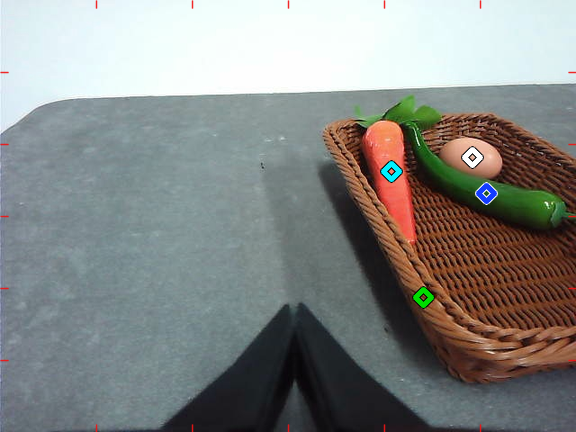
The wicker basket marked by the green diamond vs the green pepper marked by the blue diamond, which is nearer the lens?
The wicker basket.
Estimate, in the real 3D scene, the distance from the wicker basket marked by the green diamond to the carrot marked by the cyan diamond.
17.3 cm.
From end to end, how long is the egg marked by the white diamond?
5.7 cm.
